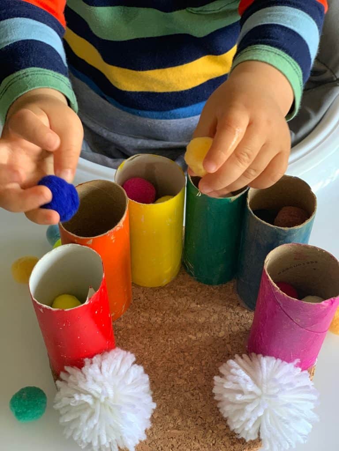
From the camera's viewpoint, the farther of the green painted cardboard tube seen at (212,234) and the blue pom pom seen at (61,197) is the green painted cardboard tube.
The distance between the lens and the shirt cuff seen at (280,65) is 43.9 cm.
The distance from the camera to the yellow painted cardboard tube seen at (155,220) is 45.0 cm.
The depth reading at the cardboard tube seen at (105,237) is 42.1 cm.
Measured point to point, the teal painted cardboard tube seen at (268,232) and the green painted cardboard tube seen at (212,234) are 4.6 cm apart.
